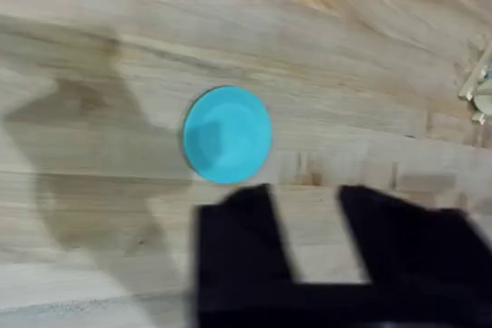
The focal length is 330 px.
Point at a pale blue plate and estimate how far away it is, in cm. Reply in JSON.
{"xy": [228, 126], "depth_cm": 39.2}
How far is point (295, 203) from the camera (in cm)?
46.6
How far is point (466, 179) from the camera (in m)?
0.65
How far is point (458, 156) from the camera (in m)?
0.62
